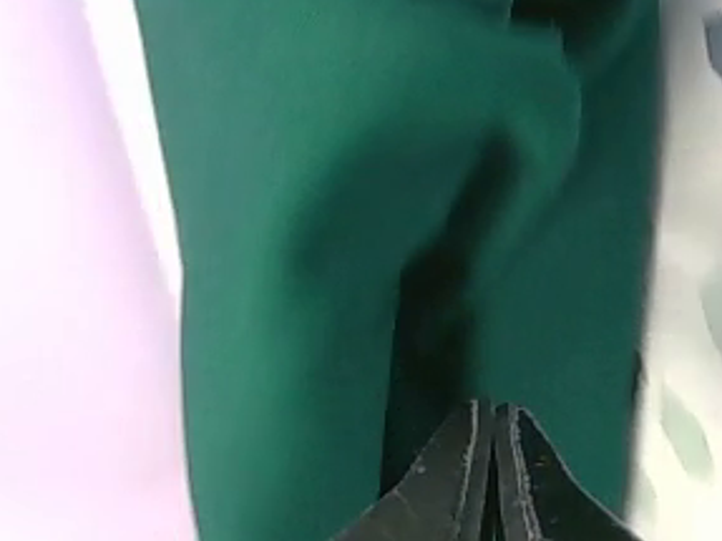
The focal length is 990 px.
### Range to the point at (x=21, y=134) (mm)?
approx. 725 mm

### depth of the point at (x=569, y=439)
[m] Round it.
approx. 0.19 m

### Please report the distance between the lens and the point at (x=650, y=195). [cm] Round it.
approx. 17 cm

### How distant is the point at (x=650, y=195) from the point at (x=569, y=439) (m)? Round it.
approx. 0.05 m

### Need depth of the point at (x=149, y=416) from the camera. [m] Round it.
approx. 0.83 m

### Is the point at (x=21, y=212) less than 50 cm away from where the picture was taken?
no

